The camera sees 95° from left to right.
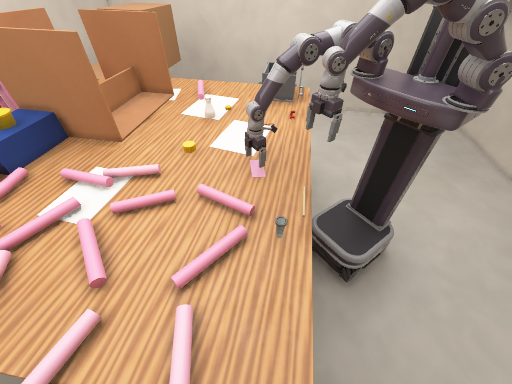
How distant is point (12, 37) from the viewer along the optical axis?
0.946m

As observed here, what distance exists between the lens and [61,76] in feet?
3.363

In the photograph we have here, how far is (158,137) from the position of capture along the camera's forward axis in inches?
49.63

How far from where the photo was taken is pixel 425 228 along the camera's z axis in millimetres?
1789

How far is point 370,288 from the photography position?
143.9 cm

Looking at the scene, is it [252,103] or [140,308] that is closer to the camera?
[140,308]

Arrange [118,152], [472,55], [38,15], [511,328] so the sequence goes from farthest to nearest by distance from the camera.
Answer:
[38,15] > [511,328] > [118,152] > [472,55]

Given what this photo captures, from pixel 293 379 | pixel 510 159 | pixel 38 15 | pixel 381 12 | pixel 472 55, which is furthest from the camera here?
pixel 510 159

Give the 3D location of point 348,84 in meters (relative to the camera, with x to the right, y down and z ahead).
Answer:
(1.222, -1.421, 3.106)

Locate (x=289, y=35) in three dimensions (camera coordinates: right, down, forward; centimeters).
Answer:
(40.6, -189.7, 285.0)

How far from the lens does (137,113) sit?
1443 mm

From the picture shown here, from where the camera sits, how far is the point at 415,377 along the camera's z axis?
44.17 inches

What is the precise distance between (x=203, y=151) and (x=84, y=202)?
53.5 cm

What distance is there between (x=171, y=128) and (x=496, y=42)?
4.341 feet

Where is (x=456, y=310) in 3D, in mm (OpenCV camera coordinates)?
(1153, 681, 1351)

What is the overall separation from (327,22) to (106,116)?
2.719 meters

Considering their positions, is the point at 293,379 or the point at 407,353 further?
the point at 407,353

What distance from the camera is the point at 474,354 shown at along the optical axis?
119.4cm

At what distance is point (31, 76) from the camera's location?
41.29 inches

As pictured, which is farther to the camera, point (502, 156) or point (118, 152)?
point (502, 156)

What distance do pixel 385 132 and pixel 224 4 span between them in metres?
2.661

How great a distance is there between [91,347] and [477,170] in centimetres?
320.2

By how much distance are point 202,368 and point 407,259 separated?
1564 millimetres
